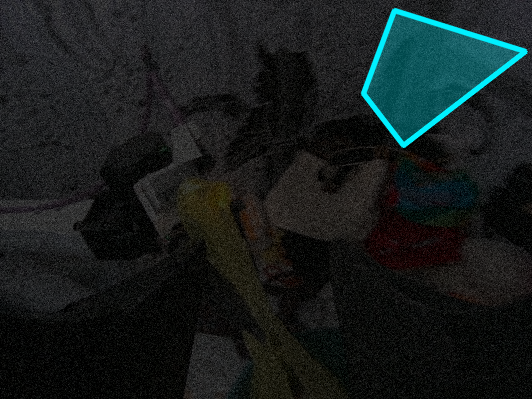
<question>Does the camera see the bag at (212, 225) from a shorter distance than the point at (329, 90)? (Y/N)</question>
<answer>Y</answer>
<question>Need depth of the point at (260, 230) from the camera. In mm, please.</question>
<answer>I'd estimate 796 mm.</answer>
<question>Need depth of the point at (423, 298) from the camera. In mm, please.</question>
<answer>77 mm or so.</answer>
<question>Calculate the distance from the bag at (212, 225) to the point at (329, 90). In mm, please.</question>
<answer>roughly 665 mm</answer>
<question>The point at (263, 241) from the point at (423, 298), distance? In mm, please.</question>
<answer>That's roughly 727 mm.</answer>
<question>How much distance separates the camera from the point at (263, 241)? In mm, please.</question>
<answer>The point at (263, 241) sits about 799 mm away.</answer>
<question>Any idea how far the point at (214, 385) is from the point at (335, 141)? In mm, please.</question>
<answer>It comes to 621 mm.</answer>
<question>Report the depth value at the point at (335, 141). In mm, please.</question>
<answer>About 838 mm.</answer>
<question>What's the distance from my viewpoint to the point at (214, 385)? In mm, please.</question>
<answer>The camera is 614 mm from the point at (214, 385).</answer>
